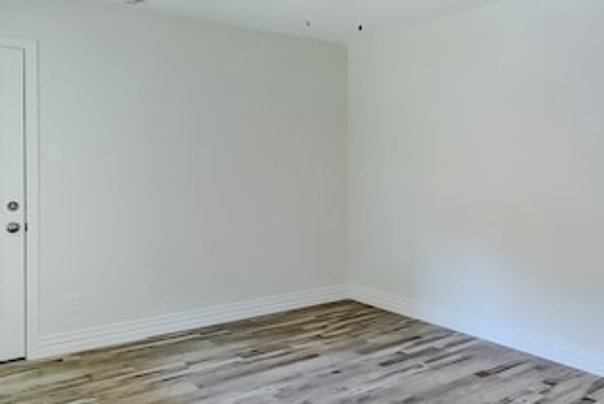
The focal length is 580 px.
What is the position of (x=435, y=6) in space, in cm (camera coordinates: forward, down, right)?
(394, -139, 95)

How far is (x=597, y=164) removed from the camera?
10.4ft

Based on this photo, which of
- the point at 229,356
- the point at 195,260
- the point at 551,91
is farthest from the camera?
the point at 195,260

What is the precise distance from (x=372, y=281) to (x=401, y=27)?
222 cm

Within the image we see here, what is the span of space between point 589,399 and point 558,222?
1054 millimetres

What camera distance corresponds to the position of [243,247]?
16.3 feet

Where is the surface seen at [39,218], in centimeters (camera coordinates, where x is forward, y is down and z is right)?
(426, 8, -165)

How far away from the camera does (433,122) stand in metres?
4.43

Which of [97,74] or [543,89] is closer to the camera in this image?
[543,89]

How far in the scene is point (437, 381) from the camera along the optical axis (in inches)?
132

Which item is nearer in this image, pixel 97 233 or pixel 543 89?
pixel 543 89

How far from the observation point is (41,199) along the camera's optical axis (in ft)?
14.0

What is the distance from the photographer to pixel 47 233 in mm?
4293

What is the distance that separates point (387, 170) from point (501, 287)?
1513mm

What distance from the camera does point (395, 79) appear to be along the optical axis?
15.7 feet

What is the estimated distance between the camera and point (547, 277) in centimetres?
354

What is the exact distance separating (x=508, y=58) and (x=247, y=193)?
238 centimetres

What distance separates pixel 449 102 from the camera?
4258mm

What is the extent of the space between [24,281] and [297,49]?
2621 mm

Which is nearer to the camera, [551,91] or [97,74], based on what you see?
[551,91]

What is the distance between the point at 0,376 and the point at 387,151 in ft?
9.89

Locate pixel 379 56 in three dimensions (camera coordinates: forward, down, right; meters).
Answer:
(4.94, -1.27, 0.68)

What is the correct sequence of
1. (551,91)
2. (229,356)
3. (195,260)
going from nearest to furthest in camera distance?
(551,91)
(229,356)
(195,260)
